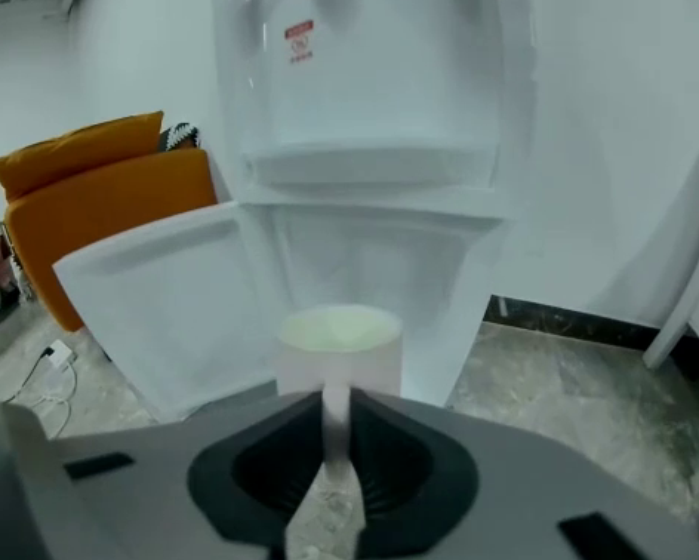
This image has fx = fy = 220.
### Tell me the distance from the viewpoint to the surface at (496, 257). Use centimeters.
~20 cm

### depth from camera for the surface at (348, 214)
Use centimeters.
~24 cm

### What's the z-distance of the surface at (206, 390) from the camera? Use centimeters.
~36 cm

